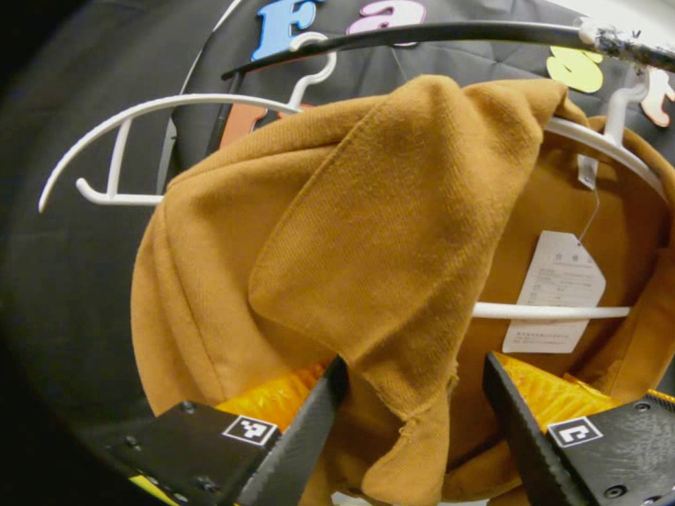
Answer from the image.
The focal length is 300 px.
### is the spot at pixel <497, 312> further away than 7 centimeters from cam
Yep

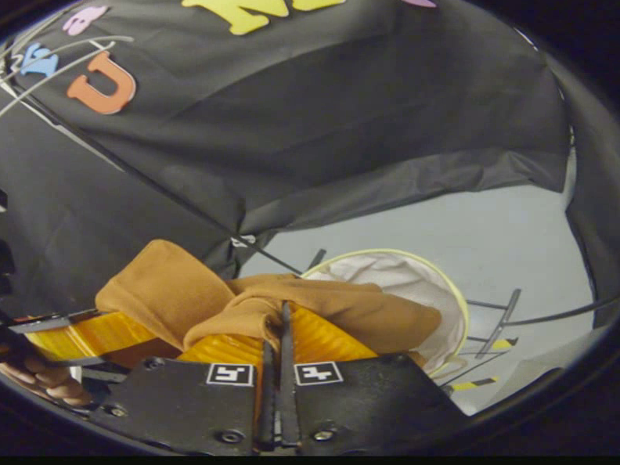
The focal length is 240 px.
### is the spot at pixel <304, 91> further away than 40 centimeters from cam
Yep

